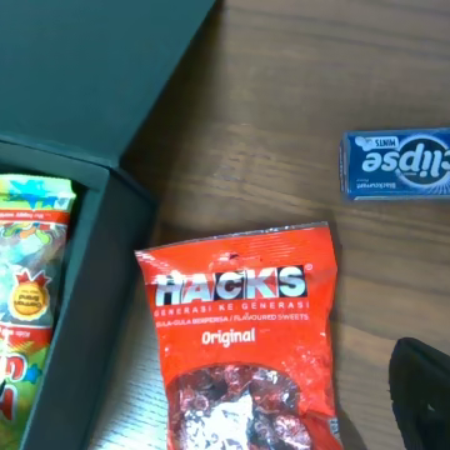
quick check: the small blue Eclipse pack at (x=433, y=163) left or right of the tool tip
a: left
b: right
b
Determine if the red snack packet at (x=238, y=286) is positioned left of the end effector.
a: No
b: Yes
a
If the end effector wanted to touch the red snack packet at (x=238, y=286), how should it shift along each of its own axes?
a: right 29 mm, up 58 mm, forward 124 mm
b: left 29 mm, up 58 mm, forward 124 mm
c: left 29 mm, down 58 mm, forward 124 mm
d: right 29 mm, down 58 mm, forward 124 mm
d
